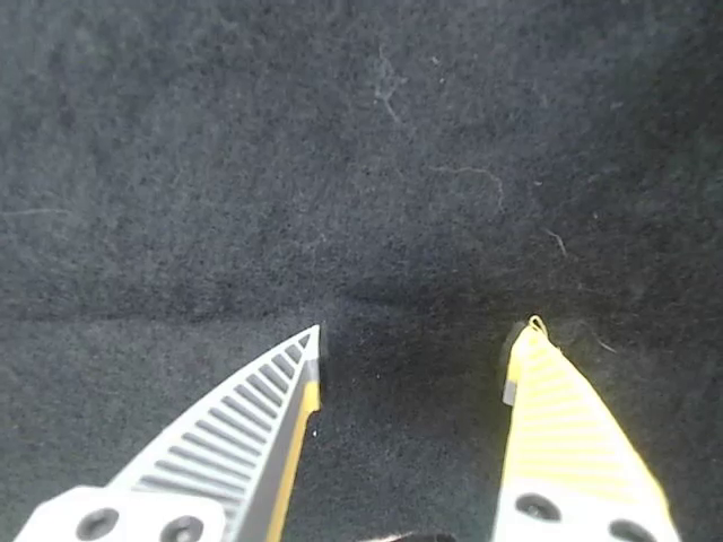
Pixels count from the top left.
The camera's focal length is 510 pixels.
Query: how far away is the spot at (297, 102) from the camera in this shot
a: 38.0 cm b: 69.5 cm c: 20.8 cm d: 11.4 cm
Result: d: 11.4 cm
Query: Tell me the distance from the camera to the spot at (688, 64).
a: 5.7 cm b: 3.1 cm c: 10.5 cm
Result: c: 10.5 cm
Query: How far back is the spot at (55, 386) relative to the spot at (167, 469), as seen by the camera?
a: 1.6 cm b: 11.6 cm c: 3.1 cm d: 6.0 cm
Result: d: 6.0 cm
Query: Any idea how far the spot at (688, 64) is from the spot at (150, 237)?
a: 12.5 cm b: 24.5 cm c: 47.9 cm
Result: a: 12.5 cm
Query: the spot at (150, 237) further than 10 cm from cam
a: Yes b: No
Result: a: Yes
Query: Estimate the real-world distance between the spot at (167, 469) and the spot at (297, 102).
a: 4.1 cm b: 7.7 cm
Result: b: 7.7 cm
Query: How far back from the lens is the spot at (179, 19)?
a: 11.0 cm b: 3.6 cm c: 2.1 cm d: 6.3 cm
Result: a: 11.0 cm
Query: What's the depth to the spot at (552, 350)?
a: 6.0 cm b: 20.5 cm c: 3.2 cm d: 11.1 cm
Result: d: 11.1 cm
